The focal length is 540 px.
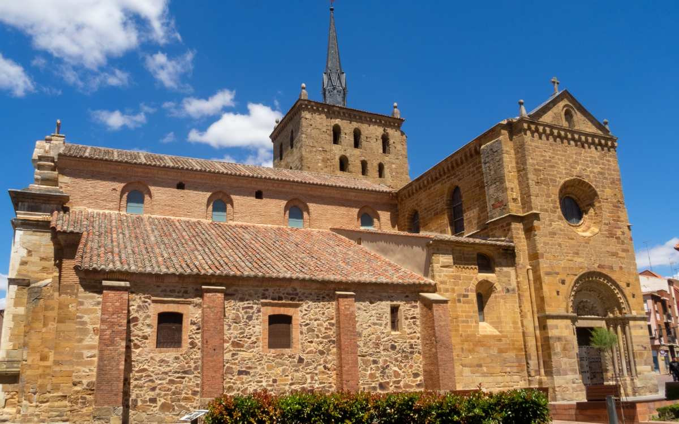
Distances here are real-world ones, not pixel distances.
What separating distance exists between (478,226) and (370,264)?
222 inches

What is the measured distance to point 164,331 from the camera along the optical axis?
1573 centimetres

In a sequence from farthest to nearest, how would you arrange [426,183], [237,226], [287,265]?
[426,183], [237,226], [287,265]

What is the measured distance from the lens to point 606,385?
1978 centimetres

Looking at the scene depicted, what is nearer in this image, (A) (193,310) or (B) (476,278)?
(A) (193,310)

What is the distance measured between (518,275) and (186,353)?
12.7 metres

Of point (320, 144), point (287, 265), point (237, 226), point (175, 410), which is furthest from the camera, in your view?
point (320, 144)

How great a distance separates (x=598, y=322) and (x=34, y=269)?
20958mm

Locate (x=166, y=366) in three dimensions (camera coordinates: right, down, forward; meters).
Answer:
(-4.93, 4.38, 15.38)

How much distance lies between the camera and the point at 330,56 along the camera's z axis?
4241 cm

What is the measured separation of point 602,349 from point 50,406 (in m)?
19.5

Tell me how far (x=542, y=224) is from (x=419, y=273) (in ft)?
17.6

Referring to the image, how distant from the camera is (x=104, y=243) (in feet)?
56.3

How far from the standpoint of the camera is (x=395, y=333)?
18.7 m

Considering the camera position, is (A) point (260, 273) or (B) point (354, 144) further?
(B) point (354, 144)

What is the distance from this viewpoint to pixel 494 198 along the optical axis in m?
22.1

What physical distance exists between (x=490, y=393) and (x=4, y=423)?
14.0m

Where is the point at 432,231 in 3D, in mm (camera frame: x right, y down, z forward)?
(4433, 935, 25906)

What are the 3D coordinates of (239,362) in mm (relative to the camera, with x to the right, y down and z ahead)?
(-3004, 4493, 16172)

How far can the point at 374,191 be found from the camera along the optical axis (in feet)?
90.5

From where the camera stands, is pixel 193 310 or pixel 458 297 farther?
pixel 458 297

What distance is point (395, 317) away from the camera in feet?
62.5

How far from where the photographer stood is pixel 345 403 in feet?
39.7
